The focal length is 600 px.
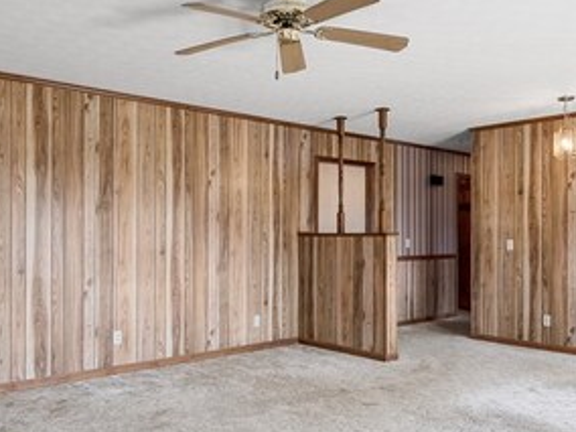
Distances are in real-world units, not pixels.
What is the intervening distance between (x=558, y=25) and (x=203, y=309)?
3.86 meters

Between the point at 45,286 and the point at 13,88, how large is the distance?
156cm

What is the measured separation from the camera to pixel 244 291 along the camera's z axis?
614 cm

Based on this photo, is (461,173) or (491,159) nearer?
(491,159)

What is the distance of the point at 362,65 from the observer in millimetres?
4349

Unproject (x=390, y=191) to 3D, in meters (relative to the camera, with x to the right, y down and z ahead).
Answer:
(1.32, -0.30, 7.73)

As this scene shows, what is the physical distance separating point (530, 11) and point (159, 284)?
3.73m

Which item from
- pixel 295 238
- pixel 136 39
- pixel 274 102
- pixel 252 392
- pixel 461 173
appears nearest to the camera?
pixel 136 39

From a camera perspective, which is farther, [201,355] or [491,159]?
[491,159]

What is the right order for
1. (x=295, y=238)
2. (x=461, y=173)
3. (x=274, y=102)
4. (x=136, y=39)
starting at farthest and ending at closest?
(x=461, y=173) → (x=295, y=238) → (x=274, y=102) → (x=136, y=39)

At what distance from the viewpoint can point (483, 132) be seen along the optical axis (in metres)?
6.78

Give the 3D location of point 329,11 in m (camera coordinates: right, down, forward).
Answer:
(0.18, -0.89, 2.64)

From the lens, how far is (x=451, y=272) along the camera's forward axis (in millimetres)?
8772

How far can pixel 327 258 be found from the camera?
6399 mm

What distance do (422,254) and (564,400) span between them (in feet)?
13.7

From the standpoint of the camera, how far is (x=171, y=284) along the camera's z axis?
554 cm

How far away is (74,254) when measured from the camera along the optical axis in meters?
4.92

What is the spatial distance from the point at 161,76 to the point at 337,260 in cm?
271

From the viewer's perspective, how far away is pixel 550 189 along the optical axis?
6.19m

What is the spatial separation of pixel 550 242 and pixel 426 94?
7.23ft

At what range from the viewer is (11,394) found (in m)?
4.41

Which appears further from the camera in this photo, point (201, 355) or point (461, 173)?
point (461, 173)

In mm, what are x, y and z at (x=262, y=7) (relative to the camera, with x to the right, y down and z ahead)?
(-134, -1092, 3175)
